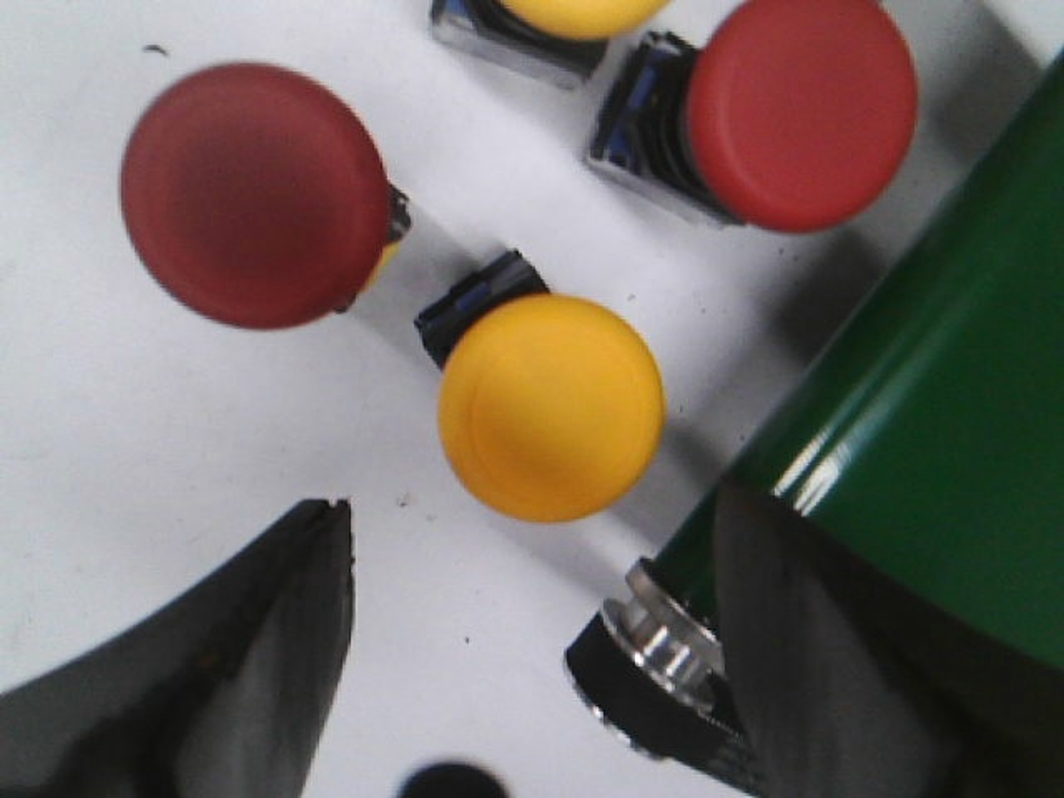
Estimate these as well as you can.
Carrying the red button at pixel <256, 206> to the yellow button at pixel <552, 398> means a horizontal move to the right in the frame.
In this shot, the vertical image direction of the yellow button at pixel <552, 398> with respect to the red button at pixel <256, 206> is down.
